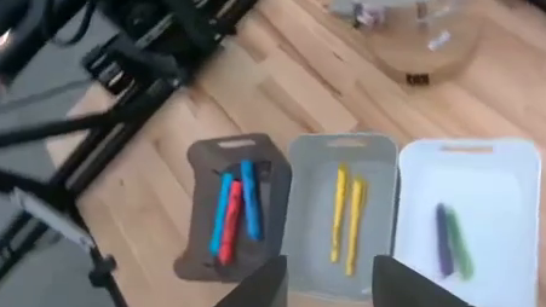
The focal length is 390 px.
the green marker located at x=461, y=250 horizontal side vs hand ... Right
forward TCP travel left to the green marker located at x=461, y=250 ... 318 mm
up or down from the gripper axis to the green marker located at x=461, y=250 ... Down
